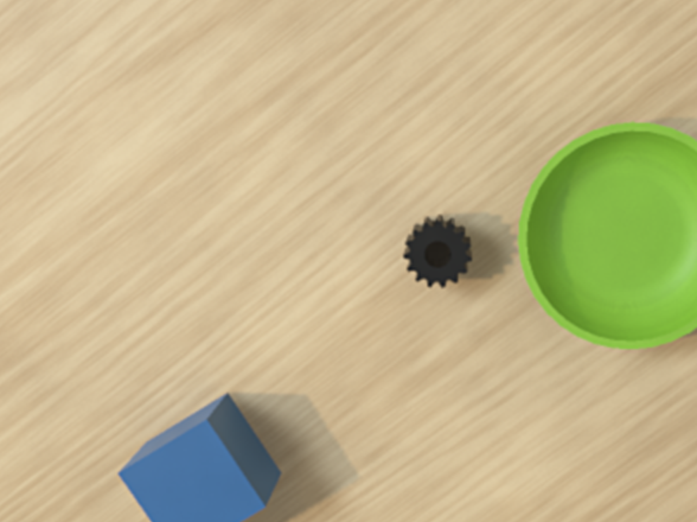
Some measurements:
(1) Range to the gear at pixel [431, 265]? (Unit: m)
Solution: Roughly 0.411 m.
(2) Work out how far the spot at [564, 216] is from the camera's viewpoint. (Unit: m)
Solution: Roughly 0.417 m.
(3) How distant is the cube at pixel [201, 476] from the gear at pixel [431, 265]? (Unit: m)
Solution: Roughly 0.111 m.
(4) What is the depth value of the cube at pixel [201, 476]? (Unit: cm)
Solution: Roughly 40.9 cm.
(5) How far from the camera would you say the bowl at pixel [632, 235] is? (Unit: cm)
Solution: Roughly 41.6 cm.
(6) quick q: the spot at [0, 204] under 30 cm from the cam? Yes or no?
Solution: No.
